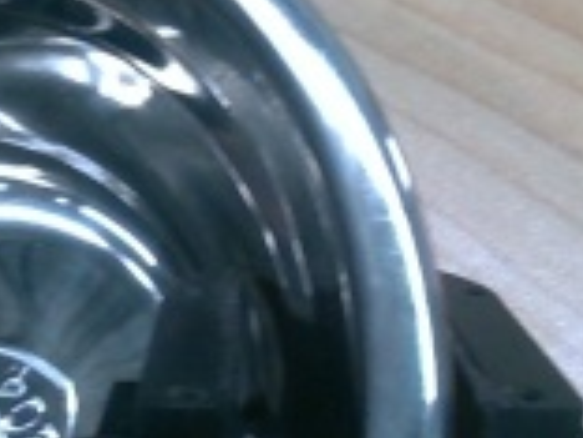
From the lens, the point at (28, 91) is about 10.4 centimetres away.
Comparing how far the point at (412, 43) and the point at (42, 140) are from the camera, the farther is the point at (412, 43).
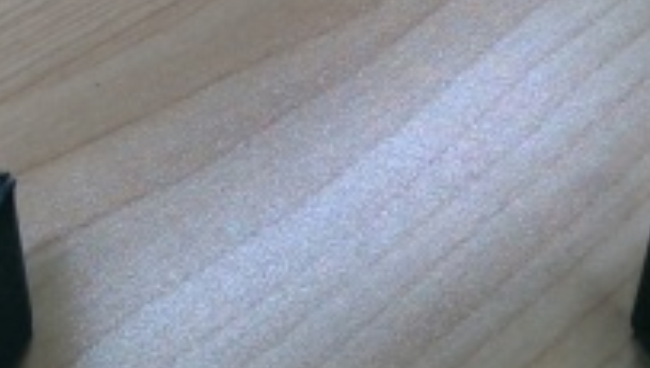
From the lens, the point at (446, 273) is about 10.5 centimetres away.
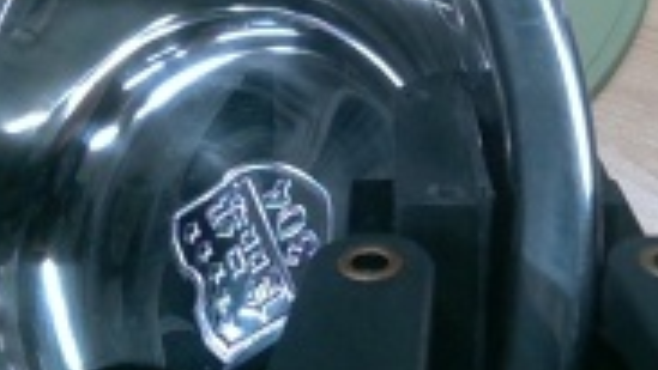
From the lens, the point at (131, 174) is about 17.9 centimetres away.
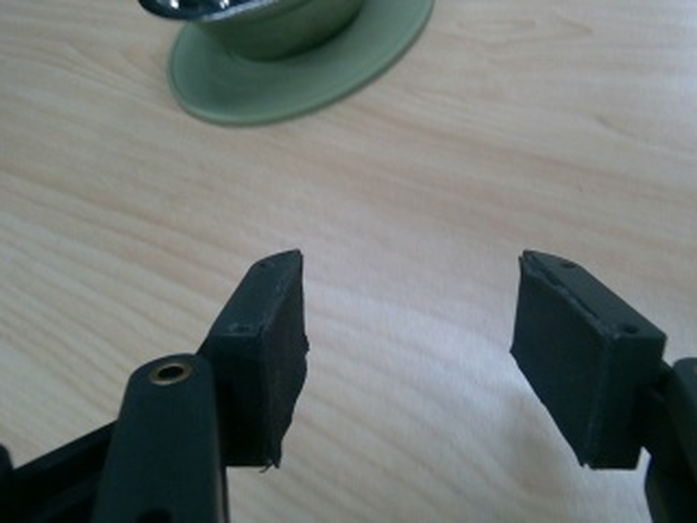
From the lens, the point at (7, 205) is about 26.8 centimetres away.
